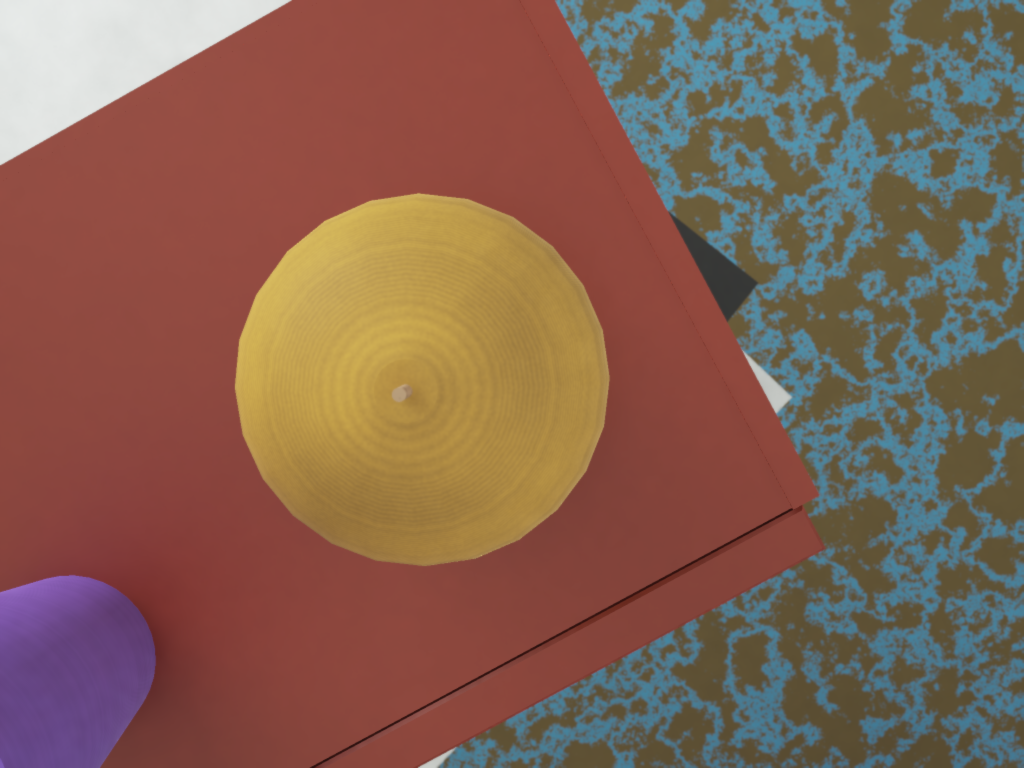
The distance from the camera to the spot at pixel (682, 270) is 25 cm.
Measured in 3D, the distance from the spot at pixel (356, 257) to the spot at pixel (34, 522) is 14 cm.
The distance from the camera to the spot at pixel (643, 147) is 157 cm.
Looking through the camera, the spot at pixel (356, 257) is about 18 cm away.
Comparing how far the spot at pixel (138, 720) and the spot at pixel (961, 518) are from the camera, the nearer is the spot at pixel (138, 720).
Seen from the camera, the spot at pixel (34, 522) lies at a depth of 25 cm.
